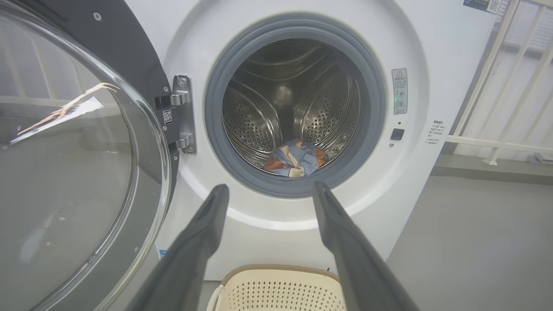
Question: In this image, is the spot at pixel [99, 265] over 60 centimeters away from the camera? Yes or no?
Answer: no

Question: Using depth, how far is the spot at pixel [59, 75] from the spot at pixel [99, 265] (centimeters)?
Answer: about 22 centimeters

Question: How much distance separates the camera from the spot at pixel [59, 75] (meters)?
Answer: about 0.17 meters

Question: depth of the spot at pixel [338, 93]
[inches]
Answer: about 26 inches

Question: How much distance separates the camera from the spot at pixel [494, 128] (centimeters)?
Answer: about 117 centimeters

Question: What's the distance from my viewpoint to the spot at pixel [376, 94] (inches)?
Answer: about 14 inches

